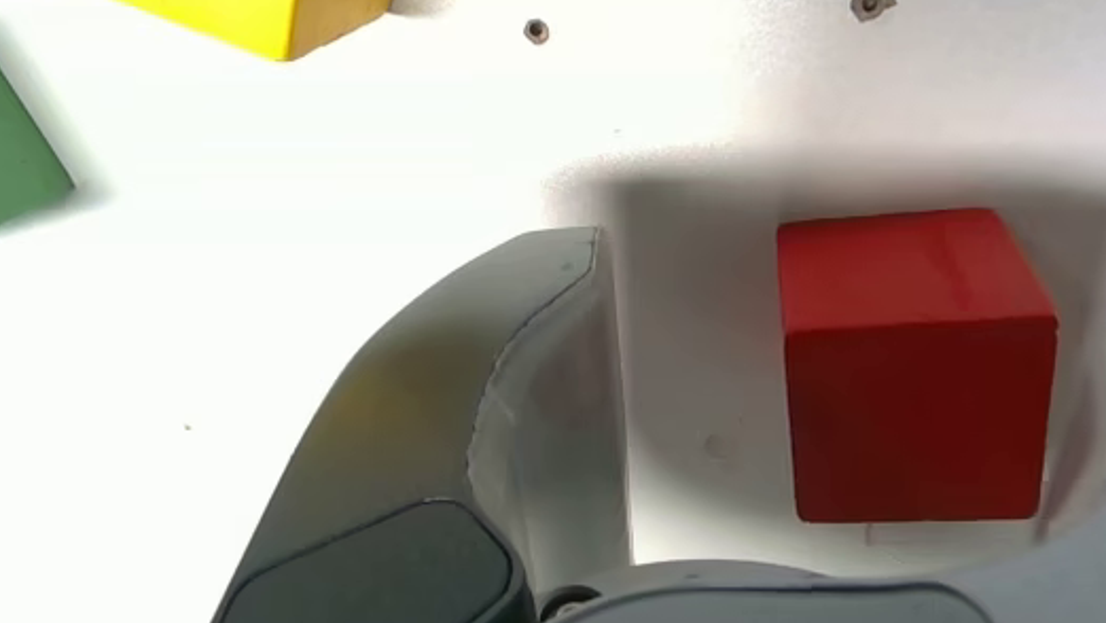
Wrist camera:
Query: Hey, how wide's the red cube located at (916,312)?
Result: 37 millimeters
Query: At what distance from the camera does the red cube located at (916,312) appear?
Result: 118 millimeters
